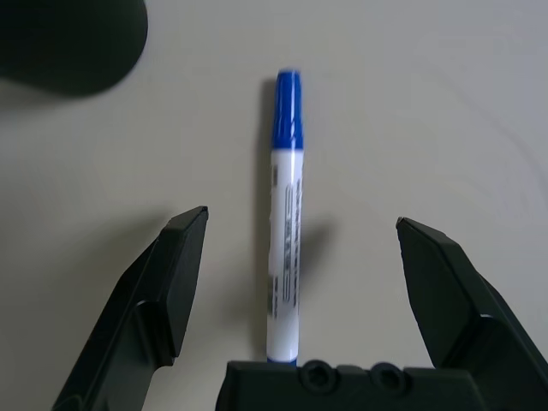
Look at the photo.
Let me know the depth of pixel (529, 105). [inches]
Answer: Roughly 5.7 inches.
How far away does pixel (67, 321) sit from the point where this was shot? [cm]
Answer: Roughly 16.1 centimeters.
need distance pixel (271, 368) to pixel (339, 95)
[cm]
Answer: Roughly 12.5 centimeters.
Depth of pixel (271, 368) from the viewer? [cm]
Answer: Roughly 6.1 centimeters.
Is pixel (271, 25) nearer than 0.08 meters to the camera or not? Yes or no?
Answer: No.
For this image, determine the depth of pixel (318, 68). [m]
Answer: Roughly 0.151 meters.
